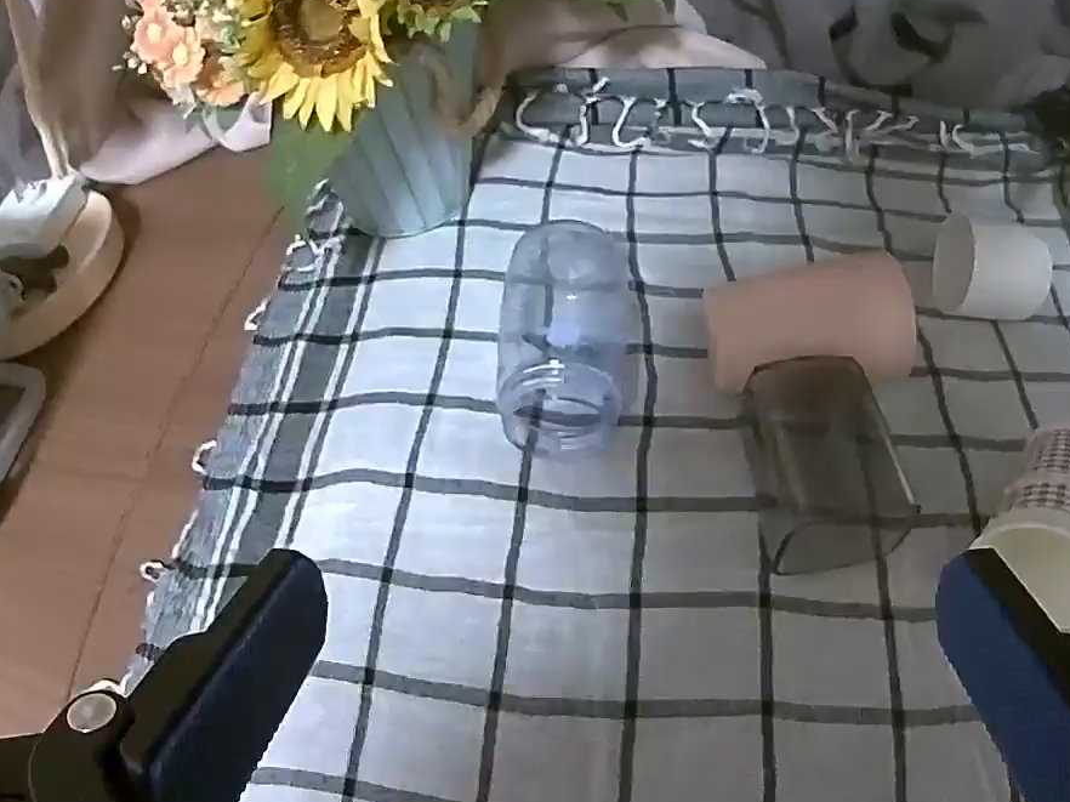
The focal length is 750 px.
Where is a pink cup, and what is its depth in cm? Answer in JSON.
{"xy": [810, 322], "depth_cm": 38.0}
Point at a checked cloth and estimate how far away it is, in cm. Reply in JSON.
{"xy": [592, 734], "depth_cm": 29.4}
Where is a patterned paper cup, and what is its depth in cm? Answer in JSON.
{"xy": [1059, 528], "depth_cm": 28.2}
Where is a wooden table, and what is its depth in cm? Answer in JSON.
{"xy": [70, 491], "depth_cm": 36.7}
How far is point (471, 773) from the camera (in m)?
0.28
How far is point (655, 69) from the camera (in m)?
0.58
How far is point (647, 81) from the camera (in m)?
0.58
